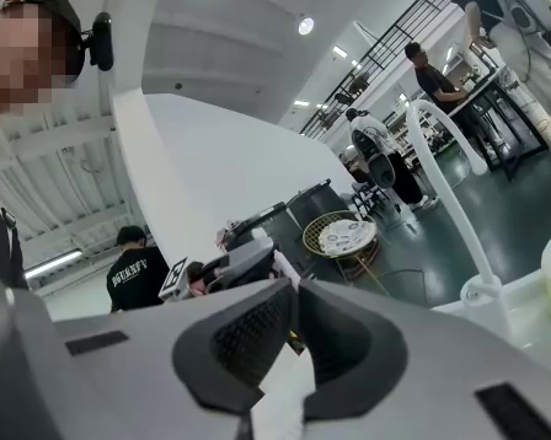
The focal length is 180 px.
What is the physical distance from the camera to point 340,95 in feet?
16.69

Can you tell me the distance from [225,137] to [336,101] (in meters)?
5.46

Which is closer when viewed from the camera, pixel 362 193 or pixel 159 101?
pixel 159 101

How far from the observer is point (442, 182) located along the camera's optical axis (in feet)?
0.47

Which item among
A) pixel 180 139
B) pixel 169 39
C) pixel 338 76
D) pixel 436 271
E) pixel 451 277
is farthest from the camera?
pixel 338 76

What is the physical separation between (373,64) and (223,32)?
454.1 cm

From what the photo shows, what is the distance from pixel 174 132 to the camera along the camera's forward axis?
91.66 inches

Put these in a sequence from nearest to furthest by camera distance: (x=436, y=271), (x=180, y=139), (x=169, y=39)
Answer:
(x=436, y=271) < (x=180, y=139) < (x=169, y=39)

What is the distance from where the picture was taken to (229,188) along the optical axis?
2.25 meters

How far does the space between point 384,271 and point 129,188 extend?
11.024 ft

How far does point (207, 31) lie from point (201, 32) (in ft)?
0.56

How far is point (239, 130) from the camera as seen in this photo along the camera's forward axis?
292.1 cm

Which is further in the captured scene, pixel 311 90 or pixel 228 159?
pixel 311 90

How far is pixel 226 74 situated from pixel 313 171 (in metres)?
4.88

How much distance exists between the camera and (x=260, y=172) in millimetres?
2610

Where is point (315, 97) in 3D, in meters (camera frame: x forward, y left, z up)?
(6.965, -1.682, 5.368)

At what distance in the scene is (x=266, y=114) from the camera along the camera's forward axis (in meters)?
7.34

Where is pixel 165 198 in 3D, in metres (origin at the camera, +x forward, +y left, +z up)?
(0.941, 0.596, 0.103)

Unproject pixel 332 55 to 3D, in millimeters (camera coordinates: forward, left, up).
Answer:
(4971, -1962, 5915)

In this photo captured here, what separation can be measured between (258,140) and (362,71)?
4746 mm

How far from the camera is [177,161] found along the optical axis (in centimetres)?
212.5

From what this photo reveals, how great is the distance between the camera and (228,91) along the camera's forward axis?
5.72 m

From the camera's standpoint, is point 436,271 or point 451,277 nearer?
point 451,277
